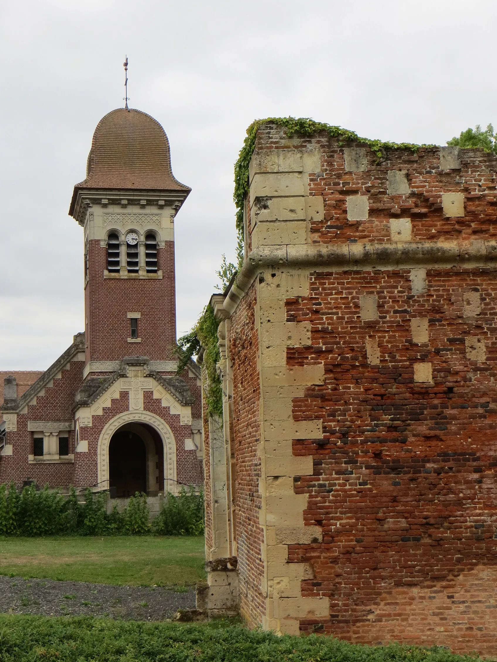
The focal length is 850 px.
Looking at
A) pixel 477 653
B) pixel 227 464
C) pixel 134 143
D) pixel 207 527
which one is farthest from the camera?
pixel 134 143

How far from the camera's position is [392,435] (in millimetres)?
9029

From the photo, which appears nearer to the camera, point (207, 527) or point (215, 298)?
point (215, 298)

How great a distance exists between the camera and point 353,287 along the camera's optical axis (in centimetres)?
927

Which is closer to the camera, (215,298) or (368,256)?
(368,256)

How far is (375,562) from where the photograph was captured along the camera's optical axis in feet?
28.9

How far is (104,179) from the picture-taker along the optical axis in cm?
3316

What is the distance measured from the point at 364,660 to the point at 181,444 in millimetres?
23835

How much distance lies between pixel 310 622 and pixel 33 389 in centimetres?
2544

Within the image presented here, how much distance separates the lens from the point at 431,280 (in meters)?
9.33

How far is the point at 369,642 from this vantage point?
8.69 meters

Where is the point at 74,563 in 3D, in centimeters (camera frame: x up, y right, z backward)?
(-532, -397, -1938)

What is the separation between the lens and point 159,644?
7859mm

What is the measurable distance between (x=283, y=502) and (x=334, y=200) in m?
3.35

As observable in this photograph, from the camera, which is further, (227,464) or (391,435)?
(227,464)

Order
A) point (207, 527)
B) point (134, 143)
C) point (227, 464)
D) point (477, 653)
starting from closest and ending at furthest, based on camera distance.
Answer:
point (477, 653) → point (227, 464) → point (207, 527) → point (134, 143)

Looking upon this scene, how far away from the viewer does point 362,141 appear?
375 inches

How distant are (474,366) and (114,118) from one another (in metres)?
28.6

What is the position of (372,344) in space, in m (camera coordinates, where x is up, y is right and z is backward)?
(-0.14, 1.35, -9.17)

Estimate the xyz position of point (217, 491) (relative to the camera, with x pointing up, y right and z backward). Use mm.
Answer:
(-2733, -527, -14457)

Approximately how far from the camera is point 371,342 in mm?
9181

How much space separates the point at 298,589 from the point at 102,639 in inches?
80.1

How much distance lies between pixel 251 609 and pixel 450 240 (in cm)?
500
